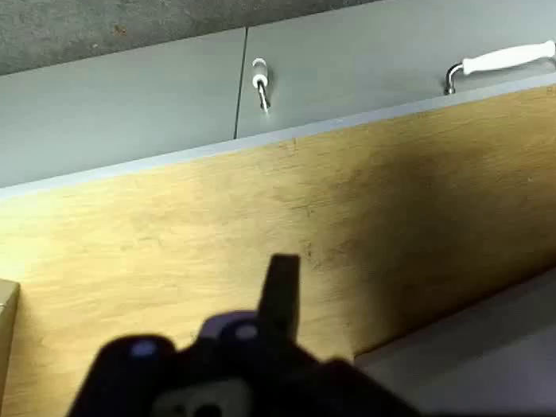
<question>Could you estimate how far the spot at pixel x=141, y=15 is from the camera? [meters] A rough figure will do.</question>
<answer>Around 1.26 meters</answer>
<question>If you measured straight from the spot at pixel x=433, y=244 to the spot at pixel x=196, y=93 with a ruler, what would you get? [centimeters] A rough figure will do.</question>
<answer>Around 36 centimeters</answer>
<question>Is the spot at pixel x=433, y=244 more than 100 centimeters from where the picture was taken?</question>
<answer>No</answer>
